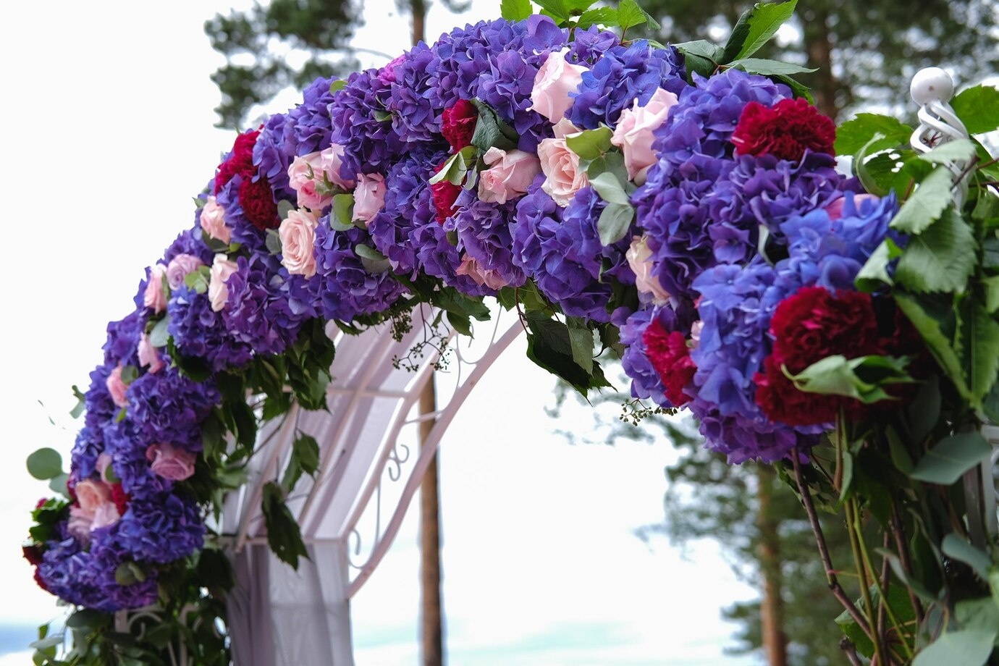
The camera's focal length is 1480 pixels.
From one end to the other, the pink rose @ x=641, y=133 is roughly 73mm.
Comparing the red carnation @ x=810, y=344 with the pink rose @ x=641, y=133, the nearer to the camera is the red carnation.
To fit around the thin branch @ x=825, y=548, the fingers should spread 7mm.
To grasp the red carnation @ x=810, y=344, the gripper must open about 82mm.
